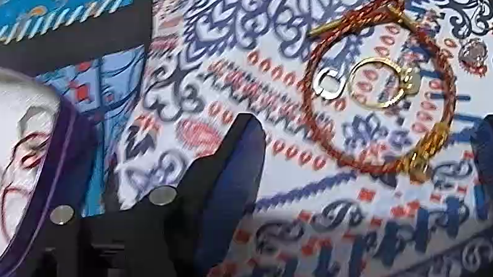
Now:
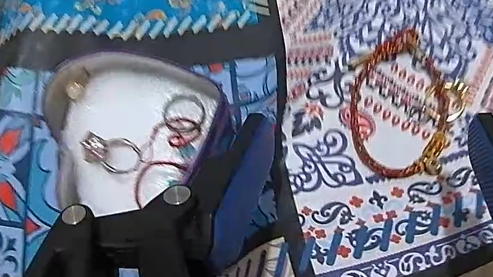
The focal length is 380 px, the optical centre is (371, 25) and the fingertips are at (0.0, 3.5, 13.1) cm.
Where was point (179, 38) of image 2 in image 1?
[53, 35]
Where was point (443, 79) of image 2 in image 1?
[322, 67]
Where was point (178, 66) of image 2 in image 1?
[25, 74]
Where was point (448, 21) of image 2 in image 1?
out of view
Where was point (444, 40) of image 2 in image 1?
[328, 10]
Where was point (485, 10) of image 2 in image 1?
out of view
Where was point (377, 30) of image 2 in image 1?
[233, 6]
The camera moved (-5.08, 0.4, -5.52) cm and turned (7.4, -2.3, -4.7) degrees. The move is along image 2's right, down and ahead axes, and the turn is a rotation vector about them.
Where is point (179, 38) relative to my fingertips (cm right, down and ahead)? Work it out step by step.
Same point in image 1: (53, 35)
Lens distortion: too large to triangulate
Estimated depth ≈ 21.9 cm
Right of the camera ≈ -12.2 cm
Down from the camera ≈ 0.8 cm
Offset = (right, down, depth) - fingertips = (-12.2, 0.8, 21.9) - (0.0, 3.5, 13.1) = (-12.2, -2.7, 8.8) cm
Between the fingers? no
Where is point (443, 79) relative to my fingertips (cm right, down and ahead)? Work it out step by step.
Same point in image 1: (322, 67)
Lens distortion: small
Corrected for the turn = (322, 67) rotated by (-7.4, 2.3, 4.7) degrees = (331, 114)
Parallax in x = 331 - 443 = -112 px
Pixels from centre = 331 - 371 = -40 px
Depth = (focal length · move right - pixels from centre · move ahead) / parallax = (380 · (-5.08) - (-40) · (-5.52)) / (-112) = (-1930.4 - 220.8) / (-112) = -2151.2 / (-112) = 19.2 cm
Right of the camera = (x - centre x) · depth / focal length = (443 - 371) · 19.2 / 380 = 3.6 cm
Down from the camera = (y - centre y) · depth / focal length = (79 - 25) · 19.2 / 380 = 2.7 cm
Offset = (right, down, depth) - fingertips = (3.6, 2.7, 19.2) - (0.0, 3.5, 13.1) = (3.6, -0.8, 6.1) cm
Between the fingers? no
